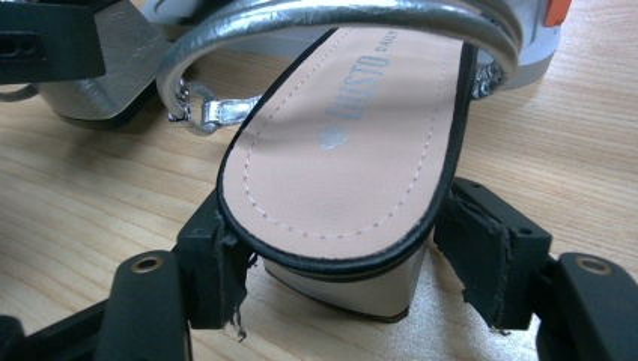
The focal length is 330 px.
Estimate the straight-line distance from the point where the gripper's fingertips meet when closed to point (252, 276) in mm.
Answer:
42

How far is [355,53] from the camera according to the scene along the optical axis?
0.301 feet

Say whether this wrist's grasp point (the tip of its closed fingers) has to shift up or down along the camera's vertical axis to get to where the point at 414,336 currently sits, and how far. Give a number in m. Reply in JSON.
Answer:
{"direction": "down", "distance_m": 0.040}

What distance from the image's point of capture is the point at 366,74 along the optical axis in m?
0.085

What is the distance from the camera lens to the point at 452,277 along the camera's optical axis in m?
0.105

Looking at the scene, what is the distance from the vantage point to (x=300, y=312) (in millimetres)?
106

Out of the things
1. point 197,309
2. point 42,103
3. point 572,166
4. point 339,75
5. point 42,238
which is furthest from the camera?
point 42,103

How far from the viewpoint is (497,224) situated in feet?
0.220

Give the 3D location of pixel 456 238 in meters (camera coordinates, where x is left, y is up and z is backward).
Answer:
(-0.034, -0.015, -0.081)

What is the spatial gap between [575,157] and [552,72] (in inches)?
1.83

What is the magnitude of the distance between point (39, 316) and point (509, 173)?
18.2 cm

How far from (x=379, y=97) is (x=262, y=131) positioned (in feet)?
0.098

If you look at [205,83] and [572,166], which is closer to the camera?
[572,166]

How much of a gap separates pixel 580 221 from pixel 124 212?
0.173 m

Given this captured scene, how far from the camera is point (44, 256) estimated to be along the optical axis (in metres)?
0.135

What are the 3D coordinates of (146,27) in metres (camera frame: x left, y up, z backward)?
(0.079, 0.070, -0.149)

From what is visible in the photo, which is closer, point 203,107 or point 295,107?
point 295,107

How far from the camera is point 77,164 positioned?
0.162 meters

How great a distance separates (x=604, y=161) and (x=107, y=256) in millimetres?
192

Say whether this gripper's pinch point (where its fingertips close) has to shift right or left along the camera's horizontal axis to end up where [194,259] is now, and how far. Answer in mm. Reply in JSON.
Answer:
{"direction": "left", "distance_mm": 32}

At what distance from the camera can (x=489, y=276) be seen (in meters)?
0.068

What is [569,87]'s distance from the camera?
0.451 ft

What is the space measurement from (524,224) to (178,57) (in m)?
0.075

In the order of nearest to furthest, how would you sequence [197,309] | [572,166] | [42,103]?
[197,309] < [572,166] < [42,103]

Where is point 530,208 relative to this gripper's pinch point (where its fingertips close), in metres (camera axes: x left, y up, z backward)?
(-0.065, -0.003, 0.000)

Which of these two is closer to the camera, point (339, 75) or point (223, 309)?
point (223, 309)

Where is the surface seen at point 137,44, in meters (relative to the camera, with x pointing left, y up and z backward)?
(0.081, 0.061, -0.146)
